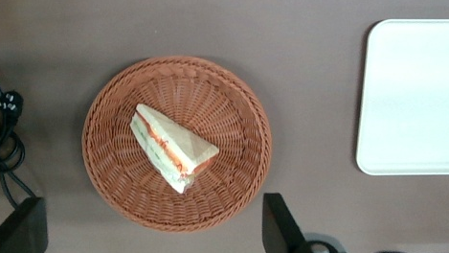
width across the basket (centimeters)	29.3
the basket at pixel (109, 170) to the sandwich at pixel (171, 147) dist (centimeters)	14.7
the sandwich/the basket closer to camera	sandwich
